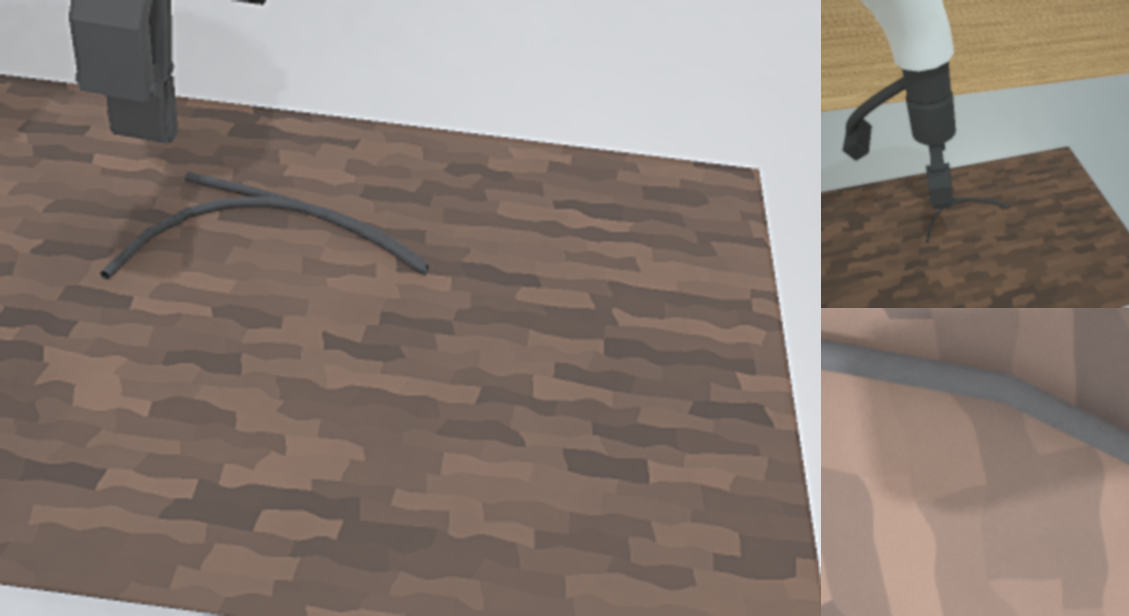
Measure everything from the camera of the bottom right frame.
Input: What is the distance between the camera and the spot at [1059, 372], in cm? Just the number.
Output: 16.6
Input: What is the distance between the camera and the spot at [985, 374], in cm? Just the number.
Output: 16.4
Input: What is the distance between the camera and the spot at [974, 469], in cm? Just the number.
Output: 17.6
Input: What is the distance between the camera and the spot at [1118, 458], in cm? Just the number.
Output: 16.7
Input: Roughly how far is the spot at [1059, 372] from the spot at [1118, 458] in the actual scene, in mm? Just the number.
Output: 16
